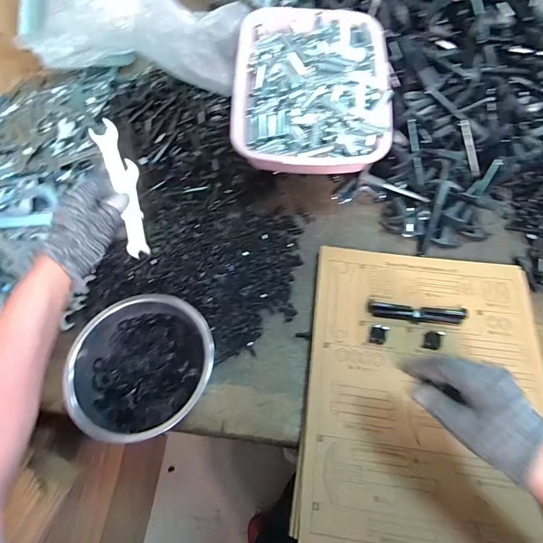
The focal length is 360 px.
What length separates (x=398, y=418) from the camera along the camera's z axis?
1.448 ft

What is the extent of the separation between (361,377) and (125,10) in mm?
549

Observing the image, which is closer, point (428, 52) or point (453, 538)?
point (453, 538)

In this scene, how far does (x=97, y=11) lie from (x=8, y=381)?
1.426 ft

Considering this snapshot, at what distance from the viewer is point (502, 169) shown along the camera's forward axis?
582mm

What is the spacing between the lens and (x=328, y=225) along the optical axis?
60.2cm

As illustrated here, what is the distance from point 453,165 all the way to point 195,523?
3.693ft

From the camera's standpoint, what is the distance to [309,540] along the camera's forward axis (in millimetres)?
378

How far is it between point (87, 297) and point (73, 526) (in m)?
0.44

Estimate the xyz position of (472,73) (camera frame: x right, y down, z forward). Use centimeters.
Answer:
(36.4, -35.9, 64.2)

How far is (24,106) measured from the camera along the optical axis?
73.1 cm

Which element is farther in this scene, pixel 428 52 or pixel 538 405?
pixel 428 52

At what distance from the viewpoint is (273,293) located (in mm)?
539

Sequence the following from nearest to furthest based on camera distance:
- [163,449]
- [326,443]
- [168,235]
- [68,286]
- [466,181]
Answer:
[68,286]
[326,443]
[168,235]
[466,181]
[163,449]

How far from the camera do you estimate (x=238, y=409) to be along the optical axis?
471mm

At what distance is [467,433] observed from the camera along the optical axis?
0.31 meters

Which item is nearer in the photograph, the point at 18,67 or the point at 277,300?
the point at 277,300

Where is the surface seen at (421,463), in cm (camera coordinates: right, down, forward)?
(17.5, 22.4, 41.7)

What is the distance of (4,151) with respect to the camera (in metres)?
0.67

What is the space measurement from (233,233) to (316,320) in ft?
0.66

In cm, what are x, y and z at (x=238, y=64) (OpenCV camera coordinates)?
(-5.3, -33.8, 58.5)

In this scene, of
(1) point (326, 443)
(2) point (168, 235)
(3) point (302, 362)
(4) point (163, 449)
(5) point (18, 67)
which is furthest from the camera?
(4) point (163, 449)

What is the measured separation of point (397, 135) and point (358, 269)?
0.25 metres
